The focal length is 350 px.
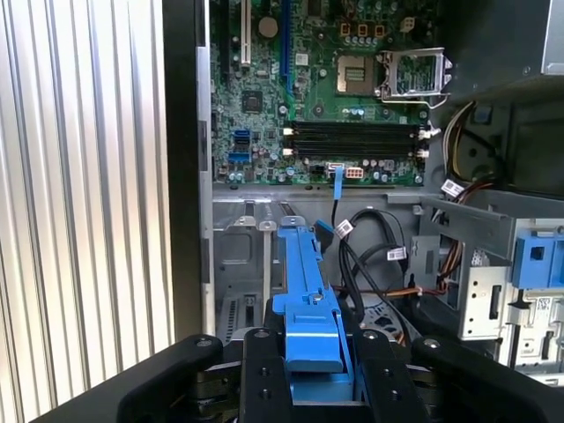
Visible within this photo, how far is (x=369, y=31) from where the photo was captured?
1.197 ft

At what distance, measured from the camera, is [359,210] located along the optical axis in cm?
41.0

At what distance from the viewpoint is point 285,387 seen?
0.08 m

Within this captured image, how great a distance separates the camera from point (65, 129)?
370 millimetres

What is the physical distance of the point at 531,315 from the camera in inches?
10.80

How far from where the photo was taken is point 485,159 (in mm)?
413

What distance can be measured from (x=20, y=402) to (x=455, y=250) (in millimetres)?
548

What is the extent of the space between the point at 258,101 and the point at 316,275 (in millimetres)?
247

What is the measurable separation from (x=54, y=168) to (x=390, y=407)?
417 millimetres

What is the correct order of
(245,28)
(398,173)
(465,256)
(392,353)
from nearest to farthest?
1. (392,353)
2. (465,256)
3. (245,28)
4. (398,173)

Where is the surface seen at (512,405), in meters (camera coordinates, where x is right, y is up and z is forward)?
(0.057, -0.048, 0.086)

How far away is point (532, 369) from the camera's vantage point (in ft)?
0.94

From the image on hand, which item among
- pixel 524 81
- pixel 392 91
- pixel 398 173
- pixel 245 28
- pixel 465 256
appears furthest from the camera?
pixel 398 173

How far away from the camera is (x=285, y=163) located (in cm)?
38.1

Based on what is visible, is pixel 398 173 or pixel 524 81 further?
pixel 398 173

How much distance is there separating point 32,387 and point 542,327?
1.772 feet

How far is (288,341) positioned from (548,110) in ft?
1.31

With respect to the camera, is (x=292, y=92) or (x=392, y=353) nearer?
(x=392, y=353)

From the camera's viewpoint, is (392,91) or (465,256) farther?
(392,91)

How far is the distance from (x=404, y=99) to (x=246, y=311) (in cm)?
28.5

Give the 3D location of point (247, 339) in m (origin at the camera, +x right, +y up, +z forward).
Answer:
(-0.011, -0.039, 0.110)

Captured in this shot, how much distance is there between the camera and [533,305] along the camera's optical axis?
0.897 ft

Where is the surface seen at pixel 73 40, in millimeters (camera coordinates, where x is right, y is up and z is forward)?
(-217, 182, 357)
